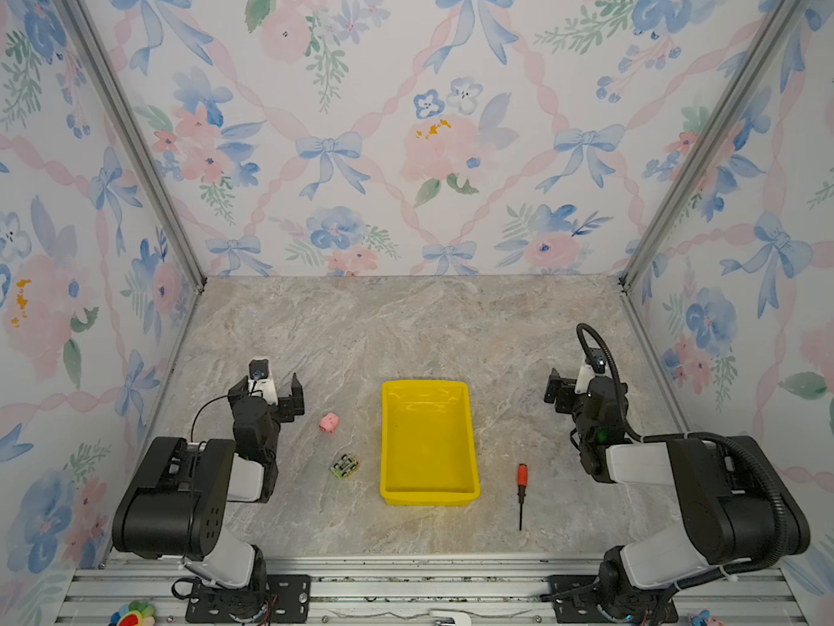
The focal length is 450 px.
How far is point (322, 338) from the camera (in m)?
1.100
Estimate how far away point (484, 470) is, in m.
0.900
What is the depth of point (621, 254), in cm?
119.9
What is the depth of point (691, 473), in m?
0.487
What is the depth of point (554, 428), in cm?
95.5
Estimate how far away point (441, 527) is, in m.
0.832
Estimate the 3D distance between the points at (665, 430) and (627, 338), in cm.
24.4
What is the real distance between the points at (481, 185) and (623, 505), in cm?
73.1
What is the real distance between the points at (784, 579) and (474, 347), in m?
0.687
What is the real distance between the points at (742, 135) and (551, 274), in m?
0.499
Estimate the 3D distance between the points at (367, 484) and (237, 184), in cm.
72.5
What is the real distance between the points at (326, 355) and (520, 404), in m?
0.459
